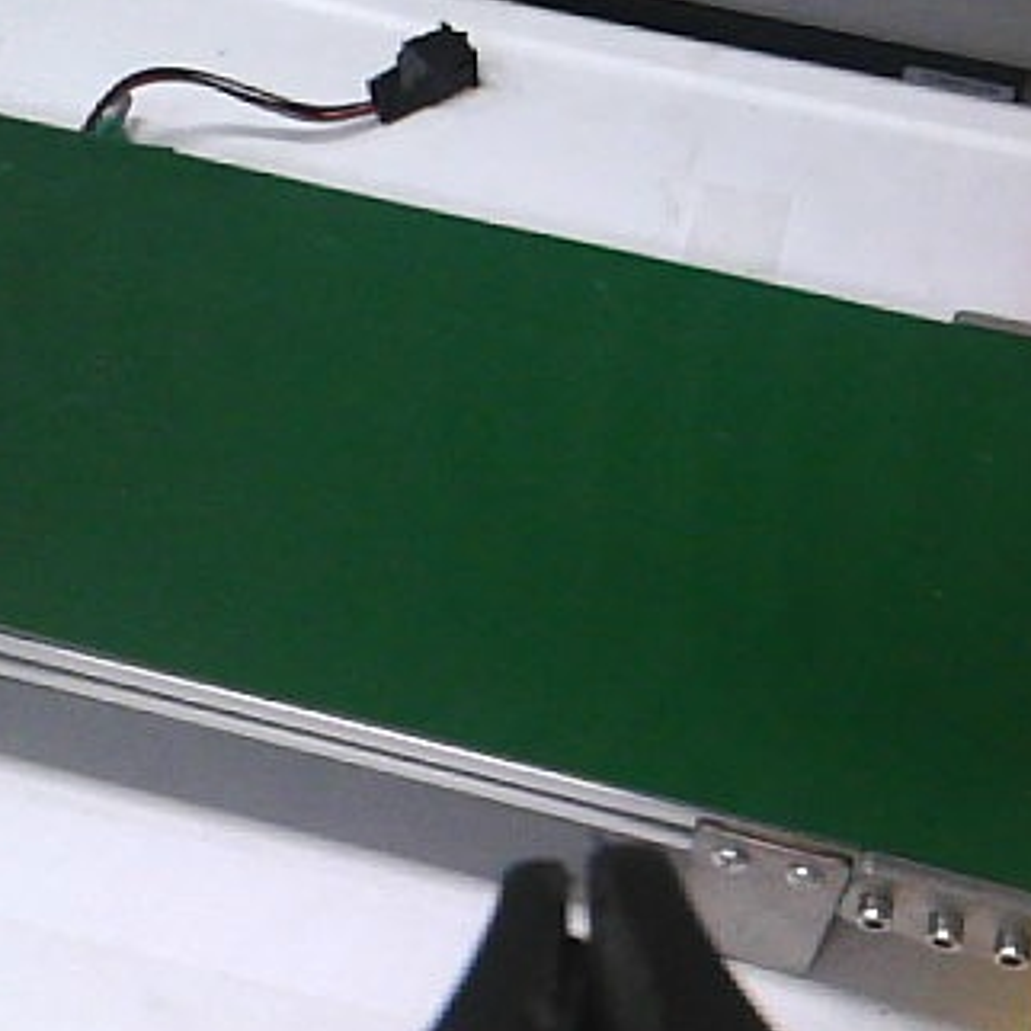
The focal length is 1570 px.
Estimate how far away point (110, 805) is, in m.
0.399
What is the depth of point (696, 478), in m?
0.373
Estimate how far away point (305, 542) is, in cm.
36.0
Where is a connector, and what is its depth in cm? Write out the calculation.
Location: (437, 65)
Edges: (372, 98), (472, 48)
Apparent span = sqrt((472 - 372)^2 + (98 - 48)^2) = 112 px
Real span: about 3.9 cm
Distance from the camera = focal length * real span / apparent span = 1570 * 3.9 / 112 = 54.7 cm
